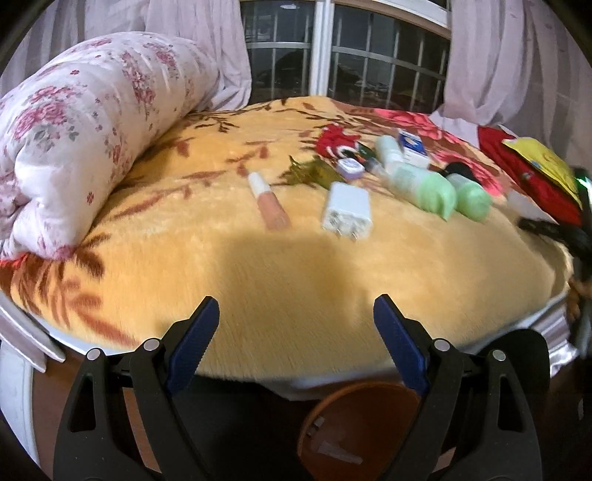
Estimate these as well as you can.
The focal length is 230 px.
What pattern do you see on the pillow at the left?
It has pink flowers on a white background.
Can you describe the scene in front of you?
I'm looking at a bed covered with a yellow-orange blanket, with a floral pillow on the left and a curtained window behind it. Several small items lie on the blanket, including a white plug, a tube and some pale green and white bottles. My two gripper fingers are in the foreground, with a brown round container on the floor below.
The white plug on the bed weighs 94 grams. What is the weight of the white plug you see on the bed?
The white plug weighs 94 grams.
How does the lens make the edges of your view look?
Curved, with dark corners.
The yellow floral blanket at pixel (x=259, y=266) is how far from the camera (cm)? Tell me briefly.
The distance from the camera to the yellow floral blanket at pixel (x=259, y=266) is 14.7 centimetres.
